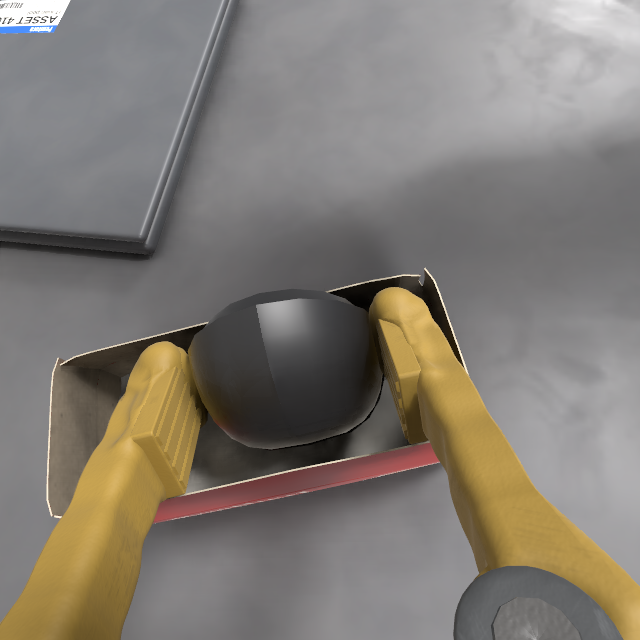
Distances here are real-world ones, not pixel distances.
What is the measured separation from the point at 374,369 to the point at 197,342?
52 mm

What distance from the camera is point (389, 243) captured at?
0.759 feet

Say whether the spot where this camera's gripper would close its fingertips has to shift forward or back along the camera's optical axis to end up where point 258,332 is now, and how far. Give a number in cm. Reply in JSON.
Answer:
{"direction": "back", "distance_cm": 3.0}

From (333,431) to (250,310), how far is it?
0.152ft

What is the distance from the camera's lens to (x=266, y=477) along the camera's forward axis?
0.121 m

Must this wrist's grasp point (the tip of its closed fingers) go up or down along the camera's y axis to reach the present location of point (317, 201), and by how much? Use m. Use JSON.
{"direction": "up", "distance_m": 0.081}

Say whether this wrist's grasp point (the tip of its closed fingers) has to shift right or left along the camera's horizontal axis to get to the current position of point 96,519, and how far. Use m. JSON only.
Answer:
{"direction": "left", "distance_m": 0.032}

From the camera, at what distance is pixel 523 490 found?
0.066 m

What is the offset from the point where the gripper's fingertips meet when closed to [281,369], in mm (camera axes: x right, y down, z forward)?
(1, 0, -30)

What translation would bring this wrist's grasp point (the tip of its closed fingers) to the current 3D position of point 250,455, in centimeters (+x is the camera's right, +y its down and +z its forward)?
(-1.6, 4.0, 2.8)

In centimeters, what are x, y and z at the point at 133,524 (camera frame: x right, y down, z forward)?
(-4.0, 4.4, 9.1)

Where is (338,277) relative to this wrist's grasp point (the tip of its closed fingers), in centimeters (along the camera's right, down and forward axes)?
(2.1, -3.5, 9.4)

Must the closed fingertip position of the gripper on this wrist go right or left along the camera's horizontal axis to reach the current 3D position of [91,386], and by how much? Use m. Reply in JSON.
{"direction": "left", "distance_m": 0.078}

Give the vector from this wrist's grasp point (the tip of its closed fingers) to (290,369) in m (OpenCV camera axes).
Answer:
(0.004, 0.000, -0.029)

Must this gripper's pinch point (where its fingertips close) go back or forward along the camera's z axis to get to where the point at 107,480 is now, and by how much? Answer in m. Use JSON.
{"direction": "back", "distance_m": 0.045}

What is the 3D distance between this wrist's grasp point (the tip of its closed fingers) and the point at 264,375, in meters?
0.030

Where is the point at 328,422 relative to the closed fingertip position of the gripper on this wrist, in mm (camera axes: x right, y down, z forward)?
(13, 17, -16)

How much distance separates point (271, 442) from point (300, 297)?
0.043 m

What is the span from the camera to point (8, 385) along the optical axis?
23.5 cm

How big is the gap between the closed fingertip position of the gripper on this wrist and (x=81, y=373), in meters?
0.081
